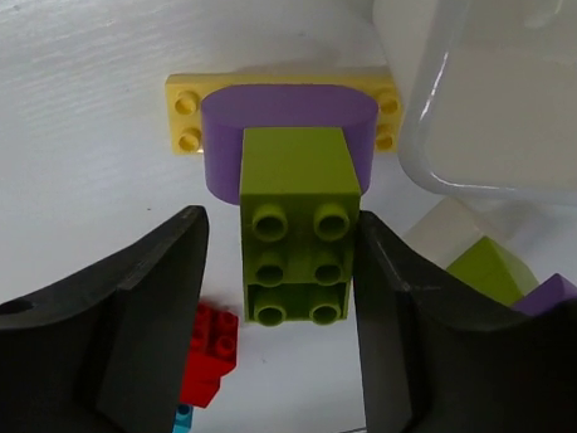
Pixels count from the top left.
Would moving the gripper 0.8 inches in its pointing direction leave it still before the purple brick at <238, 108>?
Yes
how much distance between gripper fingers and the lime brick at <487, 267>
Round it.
roughly 5 inches
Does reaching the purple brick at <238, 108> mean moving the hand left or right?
Easy: left.
